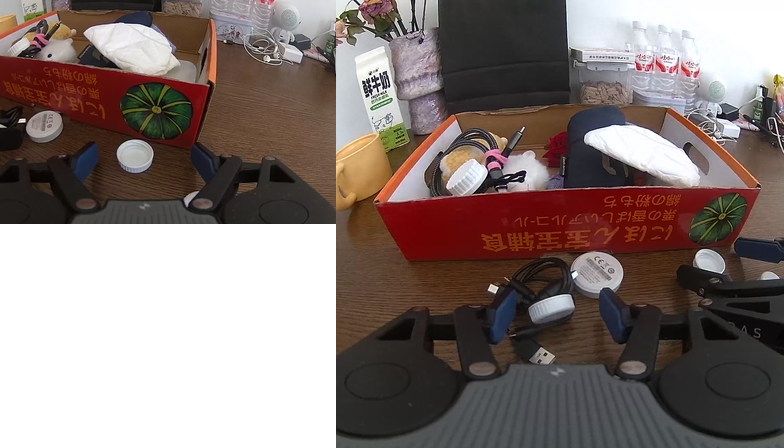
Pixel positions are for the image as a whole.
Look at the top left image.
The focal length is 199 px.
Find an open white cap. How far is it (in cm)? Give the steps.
Location: (136, 155)
Edges: (116, 156), (153, 156)
Size in pixels = 153 - 116 = 37 px
Actual size: about 3.0 cm
Distance = focal length * actual size / size in pixels = 199 * 3.0 / 37 = 16.1 cm
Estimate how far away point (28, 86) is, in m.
0.193
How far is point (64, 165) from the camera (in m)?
0.081
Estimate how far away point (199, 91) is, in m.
0.136
